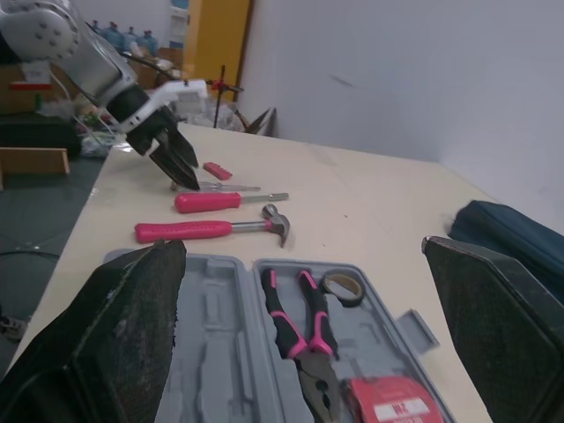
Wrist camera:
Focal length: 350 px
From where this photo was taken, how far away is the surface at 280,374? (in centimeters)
24.5

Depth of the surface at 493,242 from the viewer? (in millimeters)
504

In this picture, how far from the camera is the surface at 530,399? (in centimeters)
6.0

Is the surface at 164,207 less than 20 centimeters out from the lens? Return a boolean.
false

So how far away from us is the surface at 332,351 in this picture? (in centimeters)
27.3

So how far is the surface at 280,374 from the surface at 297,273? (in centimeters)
12.4

